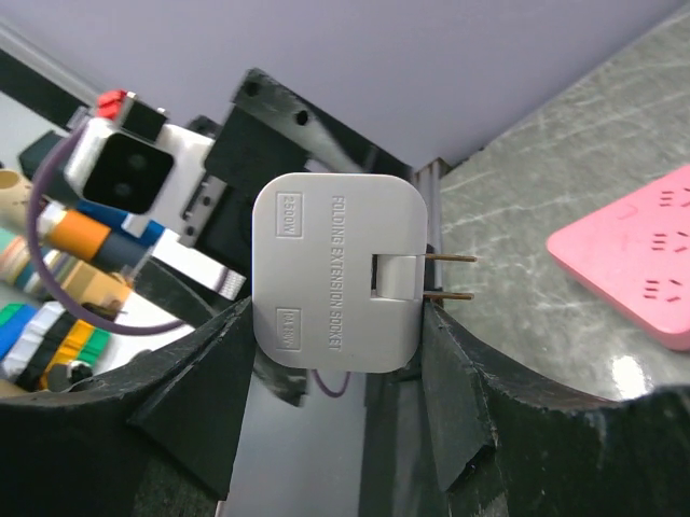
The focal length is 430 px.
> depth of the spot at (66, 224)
It's 220.3 cm away.
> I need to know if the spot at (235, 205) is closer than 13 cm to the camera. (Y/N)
N
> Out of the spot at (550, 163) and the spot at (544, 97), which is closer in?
I'd say the spot at (550, 163).
